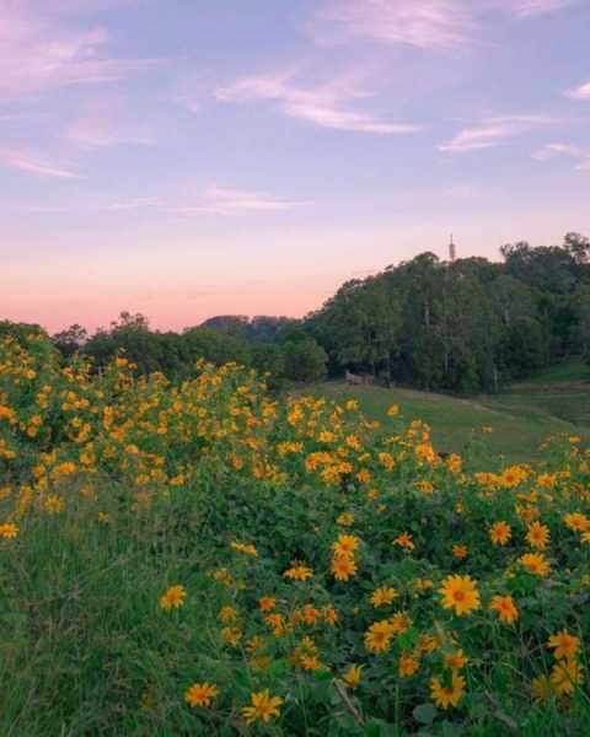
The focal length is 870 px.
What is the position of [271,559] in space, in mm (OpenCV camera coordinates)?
(-109, 868, 3969)

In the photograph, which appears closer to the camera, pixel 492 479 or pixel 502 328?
pixel 492 479

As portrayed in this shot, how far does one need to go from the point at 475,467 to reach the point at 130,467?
211 cm

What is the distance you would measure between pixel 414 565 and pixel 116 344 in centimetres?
973

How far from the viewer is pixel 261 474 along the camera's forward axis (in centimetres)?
512

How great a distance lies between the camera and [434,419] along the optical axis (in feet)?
88.6

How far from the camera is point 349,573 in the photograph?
3.34m

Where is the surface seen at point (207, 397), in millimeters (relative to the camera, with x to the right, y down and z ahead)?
(-704, 231, 7000)

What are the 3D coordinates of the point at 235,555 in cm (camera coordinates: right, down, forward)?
(-26, 82, 384)

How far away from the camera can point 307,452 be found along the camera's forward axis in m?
5.73

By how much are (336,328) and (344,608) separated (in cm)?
3727

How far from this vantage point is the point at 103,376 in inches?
329

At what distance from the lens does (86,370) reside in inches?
326

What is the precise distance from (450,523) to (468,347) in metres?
42.6

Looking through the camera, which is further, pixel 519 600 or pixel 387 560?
pixel 387 560

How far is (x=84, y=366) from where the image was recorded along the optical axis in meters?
8.30

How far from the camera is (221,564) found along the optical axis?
3.81m

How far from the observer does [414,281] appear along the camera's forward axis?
149 ft

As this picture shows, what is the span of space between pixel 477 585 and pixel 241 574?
1.03m

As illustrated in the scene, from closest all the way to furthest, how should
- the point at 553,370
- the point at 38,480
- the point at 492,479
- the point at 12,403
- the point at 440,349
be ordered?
the point at 492,479 → the point at 38,480 → the point at 12,403 → the point at 440,349 → the point at 553,370

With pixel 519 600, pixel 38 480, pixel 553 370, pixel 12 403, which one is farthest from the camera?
pixel 553 370

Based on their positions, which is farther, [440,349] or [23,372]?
[440,349]

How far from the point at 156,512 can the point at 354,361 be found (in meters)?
36.4
